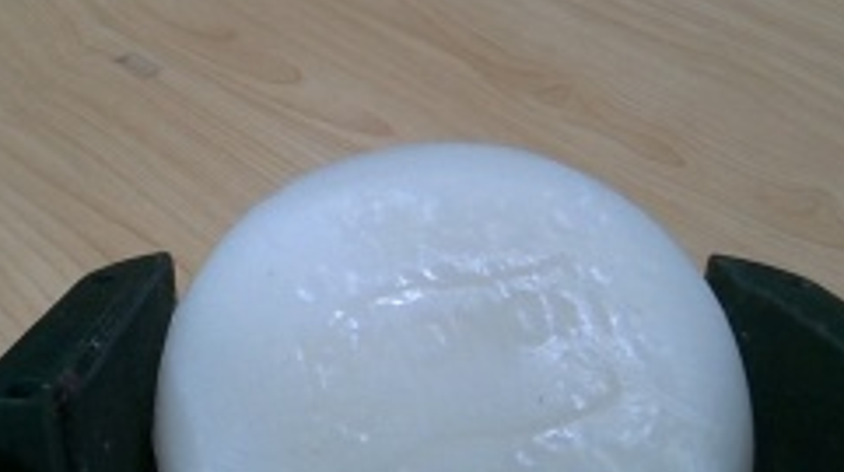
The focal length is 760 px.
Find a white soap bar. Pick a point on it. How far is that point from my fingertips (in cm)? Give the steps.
Where the fingertips would meet: at (433, 320), depth ≈ 11.2 cm
White soap bar: at (453, 442), depth ≈ 7.4 cm
Ahead = object depth − fingertip depth = 7.4 − 11.2 = -3.8 cm
Right of the fingertips ≈ -0.1 cm
Down from the fingertips ≈ 1.0 cm
Distance = √(ahead² + right² + down²) = √((-3.8)² + (-0.1)² + 1.0²) = 3.9 cm
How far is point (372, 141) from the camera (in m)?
0.298
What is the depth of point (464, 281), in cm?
8.0
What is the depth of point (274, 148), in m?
0.298
